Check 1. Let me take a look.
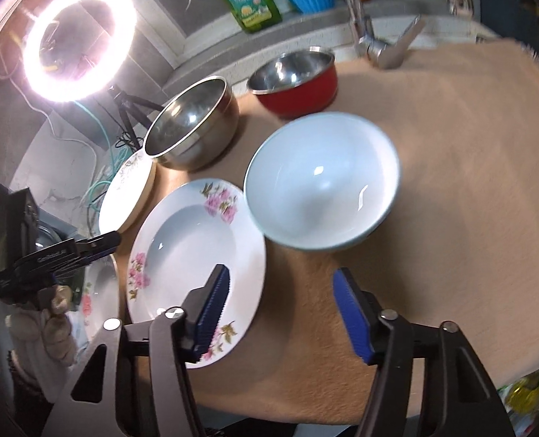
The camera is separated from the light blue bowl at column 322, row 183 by 18.5 centimeters.
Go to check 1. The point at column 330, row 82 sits 20.0 centimeters from the camera.
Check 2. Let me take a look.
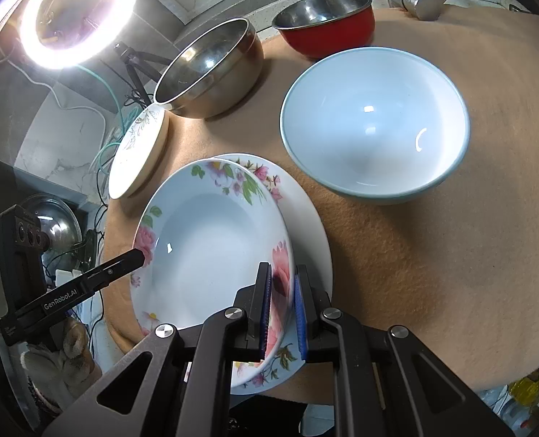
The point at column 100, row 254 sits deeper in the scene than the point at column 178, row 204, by 23.7 centimeters.
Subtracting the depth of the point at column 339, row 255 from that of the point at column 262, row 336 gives -7.2 centimeters.
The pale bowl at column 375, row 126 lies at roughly 13.6 centimeters from the camera.
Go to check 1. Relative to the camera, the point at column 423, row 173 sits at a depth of 16.2 centimeters.
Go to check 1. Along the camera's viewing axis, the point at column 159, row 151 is 27.1 centimeters out.
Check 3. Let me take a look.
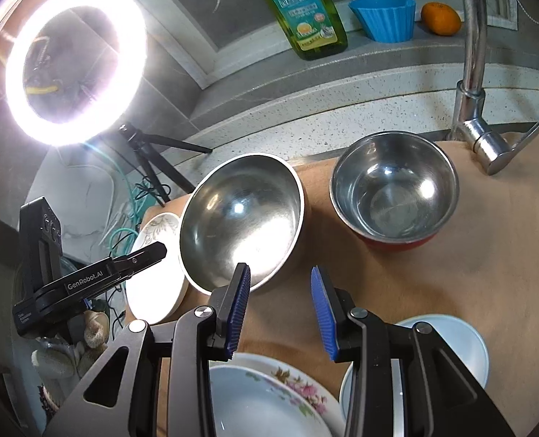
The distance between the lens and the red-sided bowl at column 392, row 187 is 18.8 centimeters.
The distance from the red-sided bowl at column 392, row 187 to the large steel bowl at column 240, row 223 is 16.4 centimeters.
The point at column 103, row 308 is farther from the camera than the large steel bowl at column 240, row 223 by 20.6 centimeters.
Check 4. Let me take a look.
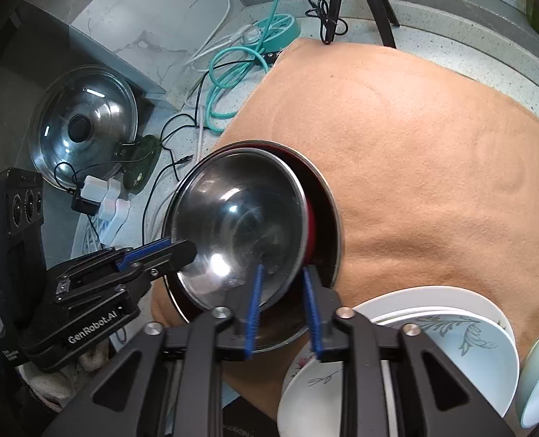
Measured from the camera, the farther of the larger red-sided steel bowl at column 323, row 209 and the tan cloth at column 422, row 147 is the tan cloth.
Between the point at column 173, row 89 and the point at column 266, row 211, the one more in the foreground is the point at column 266, row 211.
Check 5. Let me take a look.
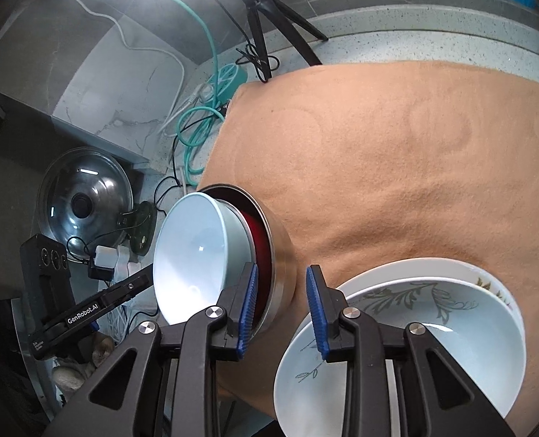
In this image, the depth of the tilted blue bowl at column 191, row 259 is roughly 17.3 centimeters.
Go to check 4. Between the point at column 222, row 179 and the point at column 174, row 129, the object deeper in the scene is the point at column 174, row 129.
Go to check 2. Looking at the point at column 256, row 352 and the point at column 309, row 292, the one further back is the point at column 309, row 292.
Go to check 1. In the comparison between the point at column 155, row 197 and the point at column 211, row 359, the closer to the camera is the point at column 211, row 359.
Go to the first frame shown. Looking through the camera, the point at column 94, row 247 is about 18.2 centimeters away.
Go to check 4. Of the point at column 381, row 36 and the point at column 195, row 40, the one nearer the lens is the point at column 381, row 36.
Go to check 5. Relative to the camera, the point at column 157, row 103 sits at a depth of 42.7 centimeters.
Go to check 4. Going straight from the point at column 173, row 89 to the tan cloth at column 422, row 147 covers 44.1 centimeters.
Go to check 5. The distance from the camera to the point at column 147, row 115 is 41.6 centimeters.
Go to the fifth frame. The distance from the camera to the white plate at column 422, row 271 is 11.6 centimeters.
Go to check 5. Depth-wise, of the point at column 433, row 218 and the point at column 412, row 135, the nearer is the point at column 433, row 218.
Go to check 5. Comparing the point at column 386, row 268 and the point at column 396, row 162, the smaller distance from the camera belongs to the point at column 386, row 268.
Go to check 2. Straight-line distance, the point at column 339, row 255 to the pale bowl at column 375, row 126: 9.6 centimeters.
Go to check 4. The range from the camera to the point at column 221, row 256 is 16.9 centimeters.
